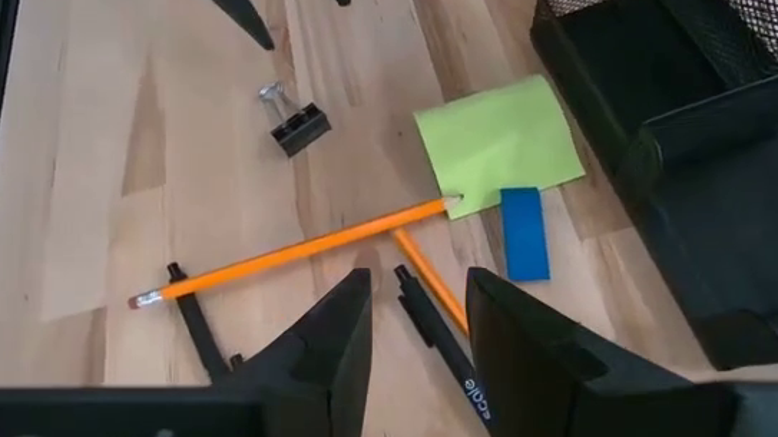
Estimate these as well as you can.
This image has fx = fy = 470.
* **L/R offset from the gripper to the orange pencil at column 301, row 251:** Left 2.1 in.
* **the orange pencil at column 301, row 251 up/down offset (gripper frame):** Down 2.1 in.
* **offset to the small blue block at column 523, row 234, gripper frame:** Right 2.4 in / down 1.5 in / forward 4.7 in.
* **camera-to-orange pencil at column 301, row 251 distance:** 9.8 in.
